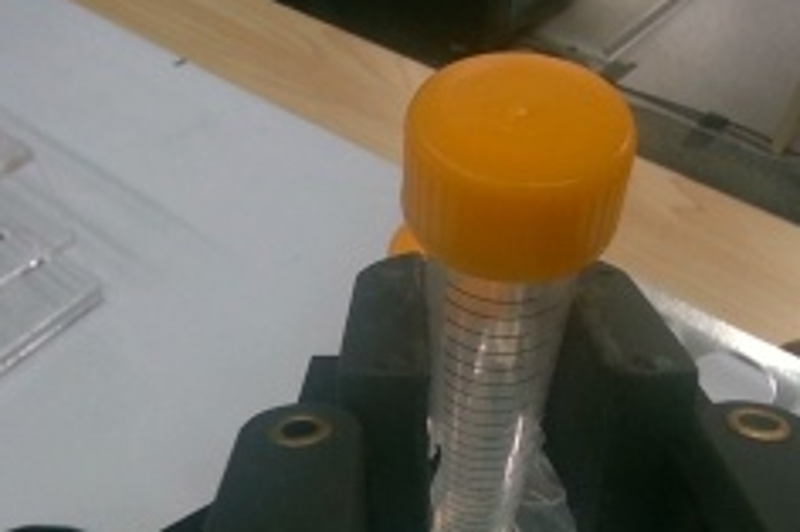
The smooth orange screw cap located at (x=516, y=120) is at a depth of 6.4 centimetres.
The smooth orange screw cap located at (x=516, y=120) is approximately 2.0 centimetres in width.
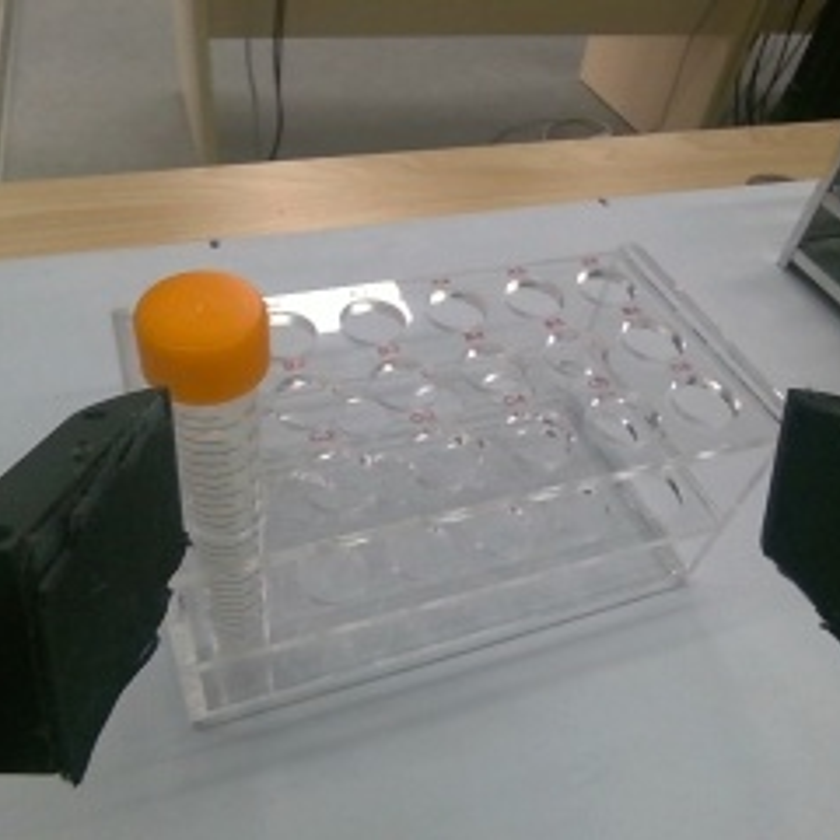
The orange cap located at (x=201, y=327) is at a depth of 11.5 centimetres.
The orange cap located at (x=201, y=327) is approximately 1.9 centimetres in width.
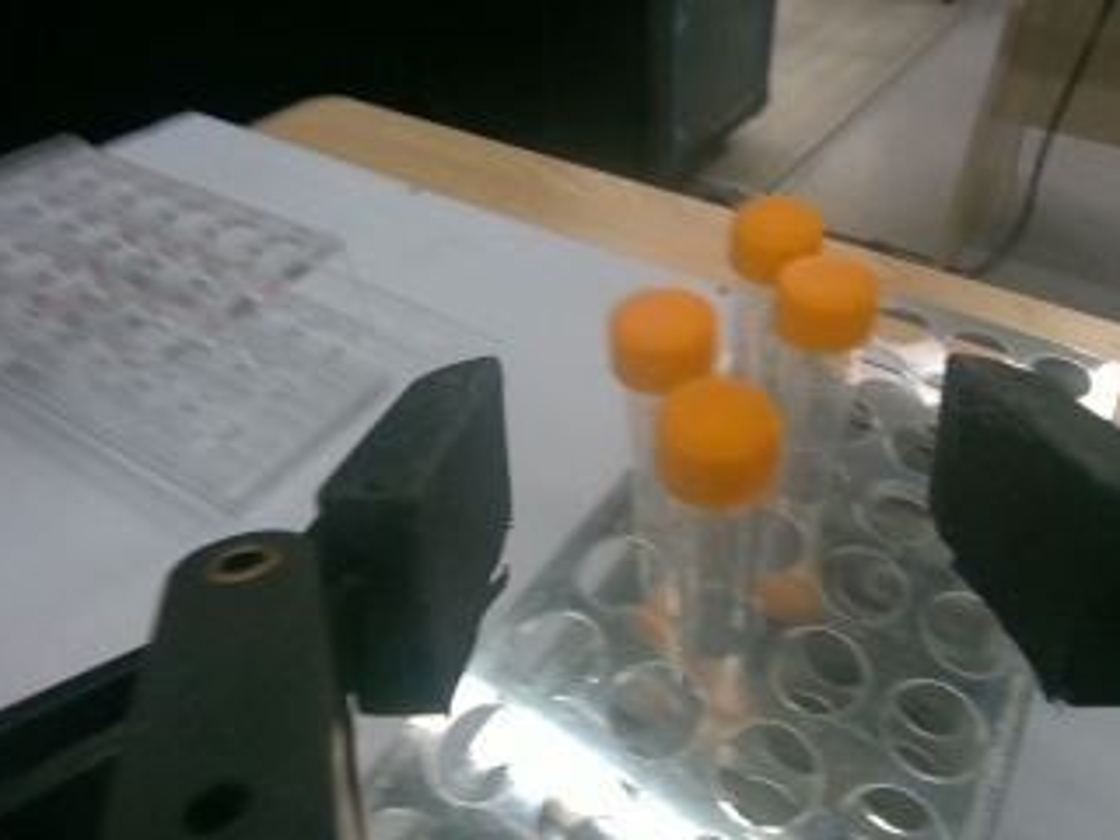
The smooth orange screw cap located at (x=715, y=411) is at a depth of 12.5 centimetres.
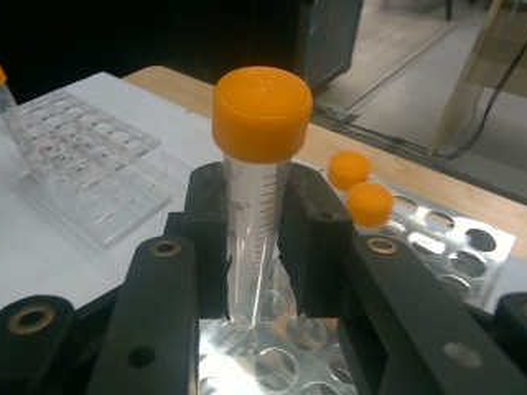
The smooth orange screw cap located at (x=262, y=94) is at a depth of 6.7 centimetres.
